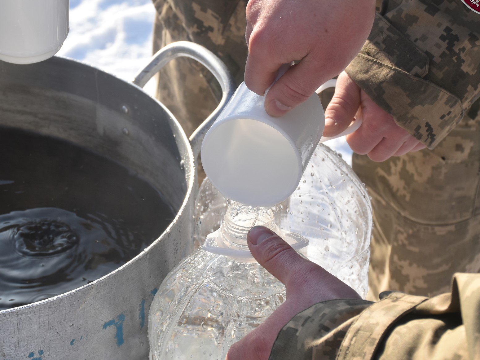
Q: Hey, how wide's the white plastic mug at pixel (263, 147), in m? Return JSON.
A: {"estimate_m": 0.084}
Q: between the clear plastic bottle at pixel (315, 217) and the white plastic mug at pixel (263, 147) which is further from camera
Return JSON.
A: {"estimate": "clear plastic bottle"}
